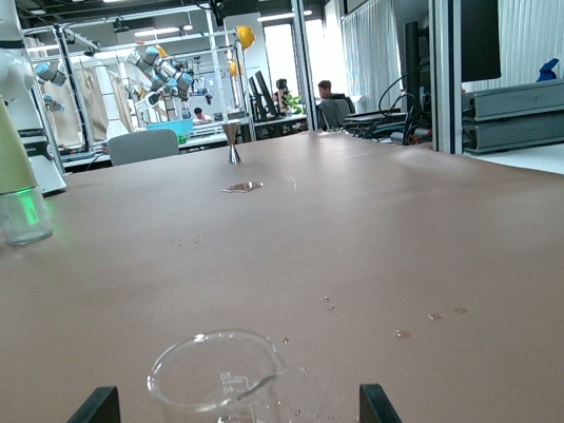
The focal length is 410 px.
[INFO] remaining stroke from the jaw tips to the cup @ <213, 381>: 0.070 metres
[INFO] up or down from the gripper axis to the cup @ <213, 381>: down
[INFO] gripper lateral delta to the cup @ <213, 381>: left 0.020 metres
